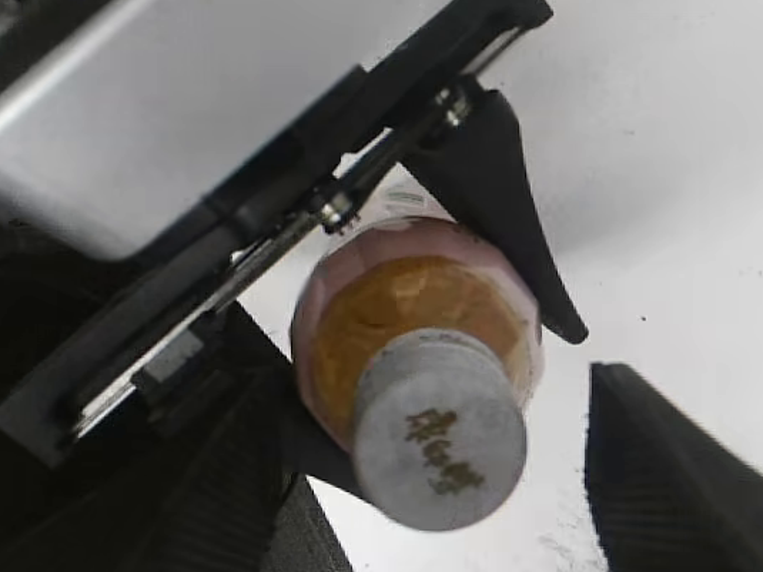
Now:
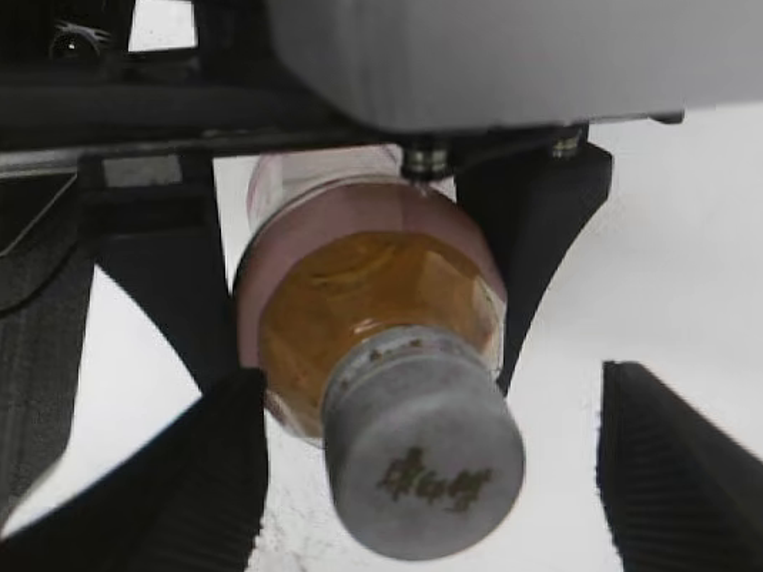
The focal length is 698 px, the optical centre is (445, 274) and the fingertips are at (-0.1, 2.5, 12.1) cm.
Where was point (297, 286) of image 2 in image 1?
[319, 361]
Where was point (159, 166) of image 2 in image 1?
[181, 345]
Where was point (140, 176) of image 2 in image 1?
[173, 360]
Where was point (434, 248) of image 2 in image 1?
[396, 267]
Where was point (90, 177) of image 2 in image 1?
[145, 384]
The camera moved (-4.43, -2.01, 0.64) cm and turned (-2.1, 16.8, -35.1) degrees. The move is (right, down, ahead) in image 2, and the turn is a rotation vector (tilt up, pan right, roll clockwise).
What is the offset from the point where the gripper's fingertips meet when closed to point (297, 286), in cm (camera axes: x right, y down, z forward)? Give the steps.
Match in image 1: (319, 361)
Lens distortion: small
Corrected for the turn = (319, 361) rotated by (2.1, -16.8, 35.1) degrees = (79, 181)
Parallax in x = 79 − 297 = -218 px
Pixels from centre = 79 − 445 = -366 px
Depth = (focal length × move right − pixels from centre × move ahead) ÷ parallax = (698 × (-4.43) − (-366) × 0.64) ÷ (-218) = (-3092.14 − (-234.24)) ÷ (-218) = -2857.9 ÷ (-218) = 13.1 cm
Right of the camera = (x − centre x) × depth ÷ focal length = (297 − 445) × 13.1 ÷ 698 = -2.8 cm
Down from the camera = (y − centre y) × depth ÷ focal length = (286 − 274) × 13.1 ÷ 698 = 0.2 cm
From the fingertips = (right, down, depth) − fingertips = (-2.8, 0.2, 13.1) − (-0.1, 2.5, 12.1) = (-2.7, -2.3, 1.0) cm
Between the fingers? no
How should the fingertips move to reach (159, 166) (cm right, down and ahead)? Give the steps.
Match in image 1: (181, 345)
Lens distortion: small
Corrected for the turn = (181, 345) rotated by (2.1, -16.8, 35.1) degrees = (-61, 68)
Parallax in x = -61 − 159 = -220 px
Pixels from centre = -61 − 445 = -506 px
Depth = (focal length × move right − pixels from centre × move ahead) ÷ parallax = (698 × (-4.43) − (-506) × 0.64) ÷ (-220) = (-3092.14 − (-323.84)) ÷ (-220) = -2768.3 ÷ (-220) = 12.6 cm
Right of the camera = (x − centre x) × depth ÷ focal length = (159 − 445) × 12.6 ÷ 698 = -5.2 cm
Down from the camera = (y − centre y) × depth ÷ focal length = (166 − 274) × 12.6 ÷ 698 = -1.9 cm
From the fingertips = (right, down, depth) − fingertips = (-5.2, -1.9, 12.6) − (-0.1, 2.5, 12.1) = (-5.1, -4.4, 0.5) cm
Between the fingers? no
